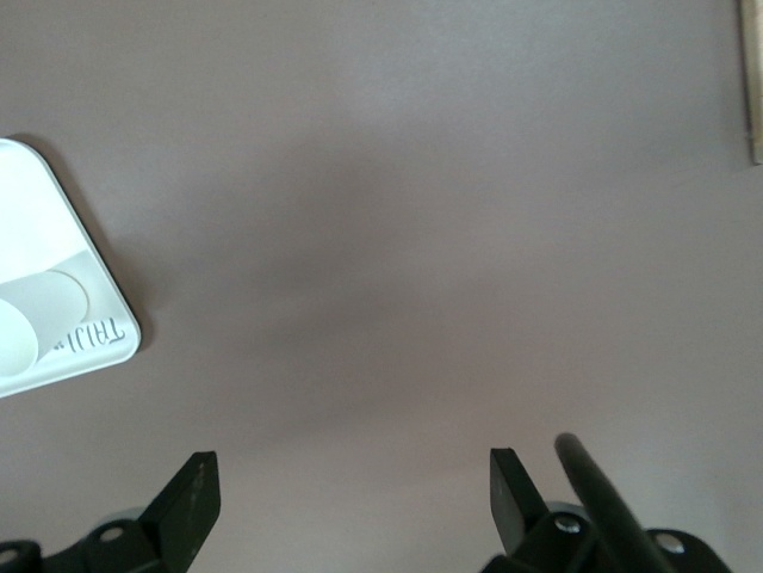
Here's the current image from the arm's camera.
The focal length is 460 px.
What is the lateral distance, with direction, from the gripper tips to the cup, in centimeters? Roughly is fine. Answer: 27 cm left
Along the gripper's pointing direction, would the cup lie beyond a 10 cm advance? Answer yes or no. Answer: Yes
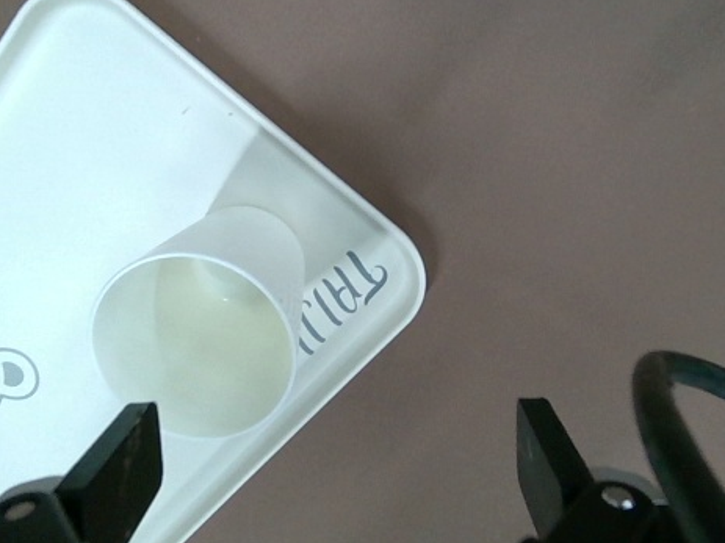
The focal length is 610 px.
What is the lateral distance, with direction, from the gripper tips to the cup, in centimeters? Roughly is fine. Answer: 6 cm left
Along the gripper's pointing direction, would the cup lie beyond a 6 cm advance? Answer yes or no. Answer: Yes
